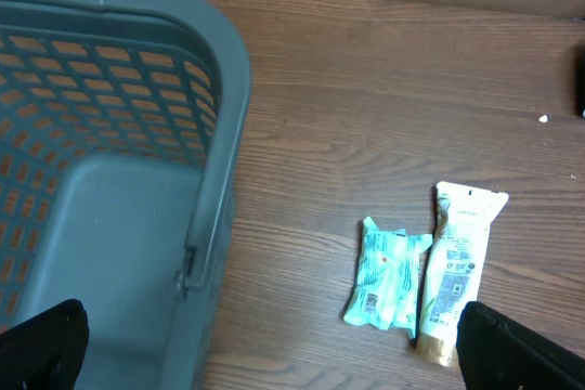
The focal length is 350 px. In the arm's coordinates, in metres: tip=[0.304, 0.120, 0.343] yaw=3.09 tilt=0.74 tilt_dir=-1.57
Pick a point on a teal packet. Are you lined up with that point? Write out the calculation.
Teal packet: pixel (386, 291)
Where the gripper would land if lowered vertically: (278, 302)
Gap right in the image ~ 0.122 m
Gap up in the image ~ 0.013 m
Image right, in the arm's axes = (cos(yaw), sin(yaw)) = (cos(3.09), sin(3.09)) = (-0.999, 0.052)
Image up, in the arm's axes = (-sin(yaw), cos(yaw)) = (-0.052, -0.999)
Move = gap right * image right + gap up * image up = 0.122 * (-0.999, 0.052) + 0.013 * (-0.052, -0.999) = (-0.123, -0.007) m
Target = tip + move = (0.304, 0.120) + (-0.123, -0.007) = (0.181, 0.113) m
Distance to move = sqrt((-0.123)**2 + (-0.007)**2) = 0.123 m
Lined up (within 0.02 m)? 0.123 >= 0.02, so no
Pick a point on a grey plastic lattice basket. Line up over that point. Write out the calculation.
Grey plastic lattice basket: pixel (85, 92)
Where the gripper would land if lowered vertically: (278, 302)
Gap right in the image ~ -0.175 m
Gap up in the image ~ 0.182 m
Image right, in the arm's axes = (cos(yaw), sin(yaw)) = (cos(3.09), sin(3.09)) = (-0.999, 0.052)
Image up, in the arm's axes = (-sin(yaw), cos(yaw)) = (-0.052, -0.999)
Move = gap right * image right + gap up * image up = -0.175 * (-0.999, 0.052) + 0.182 * (-0.052, -0.999) = (0.165, -0.191) m
Target = tip + move = (0.304, 0.120) + (0.165, -0.191) = (0.469, -0.071) m
Distance to move = sqrt(0.165**2 + (-0.191)**2) = 0.252 m
Already lined up (within 0.02 m)? 0.252 >= 0.02, so no
